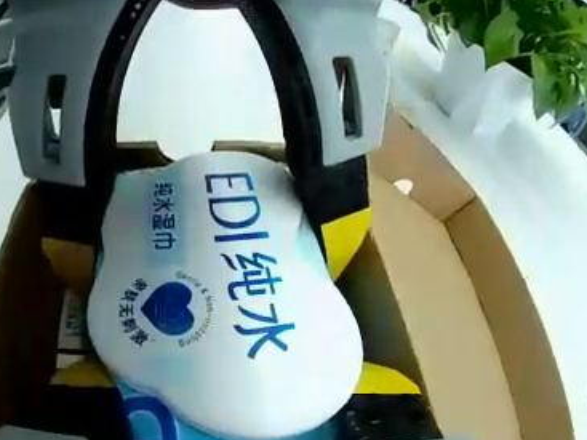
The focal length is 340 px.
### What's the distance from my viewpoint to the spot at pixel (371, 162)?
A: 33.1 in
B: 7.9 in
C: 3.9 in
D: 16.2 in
B

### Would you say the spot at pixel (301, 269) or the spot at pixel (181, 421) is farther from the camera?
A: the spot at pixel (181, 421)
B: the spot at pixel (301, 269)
B

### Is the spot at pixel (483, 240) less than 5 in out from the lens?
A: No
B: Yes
A

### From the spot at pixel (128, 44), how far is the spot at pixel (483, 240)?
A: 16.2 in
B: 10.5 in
B

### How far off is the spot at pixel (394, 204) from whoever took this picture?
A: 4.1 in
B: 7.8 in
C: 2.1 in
B

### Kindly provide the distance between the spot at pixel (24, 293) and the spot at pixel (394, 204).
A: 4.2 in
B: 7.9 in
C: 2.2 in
B

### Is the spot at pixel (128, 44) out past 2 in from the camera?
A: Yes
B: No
A

